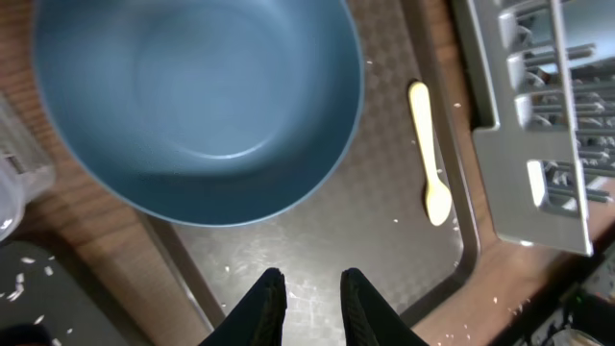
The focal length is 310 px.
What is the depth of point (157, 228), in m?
0.243
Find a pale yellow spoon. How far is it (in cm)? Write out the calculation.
Position in the image: (438, 200)
Edges: (419, 82), (441, 222)
Size in the image = √((441 − 419)² + (222 − 82)²) = 142 px
True size ≈ 15.8 cm
Depth = focal length × true size ÷ size in the image = 310 × 15.8 ÷ 142 = 34.5 cm
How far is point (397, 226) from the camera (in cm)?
33.4
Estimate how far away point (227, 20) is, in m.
0.240
